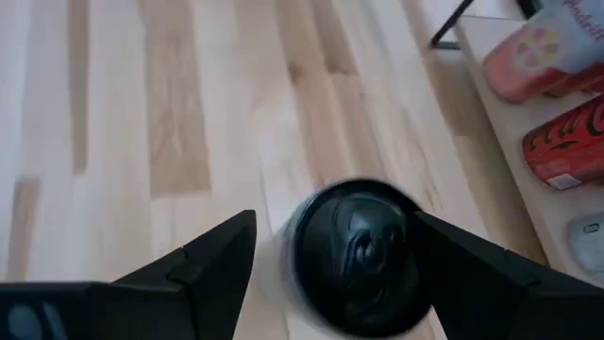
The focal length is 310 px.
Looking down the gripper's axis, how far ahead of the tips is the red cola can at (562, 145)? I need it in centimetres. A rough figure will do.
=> 15 cm
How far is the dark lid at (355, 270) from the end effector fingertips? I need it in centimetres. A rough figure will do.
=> 2 cm
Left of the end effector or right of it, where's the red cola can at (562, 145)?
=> right
